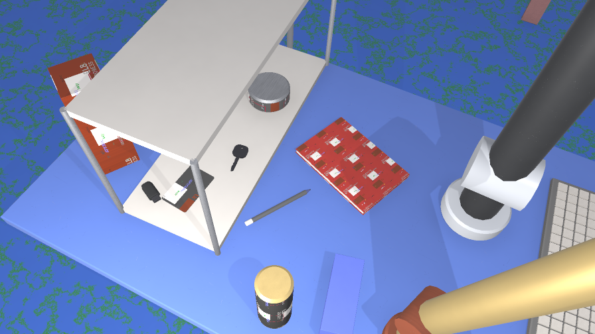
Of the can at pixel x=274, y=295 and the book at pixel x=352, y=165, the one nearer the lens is the can.
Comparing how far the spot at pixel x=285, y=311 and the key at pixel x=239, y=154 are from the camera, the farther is the key at pixel x=239, y=154.
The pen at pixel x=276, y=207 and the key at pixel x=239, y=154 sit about 0.131 m from each other.
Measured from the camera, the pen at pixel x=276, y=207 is 0.830 m away.
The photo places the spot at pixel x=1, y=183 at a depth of 1.841 m.
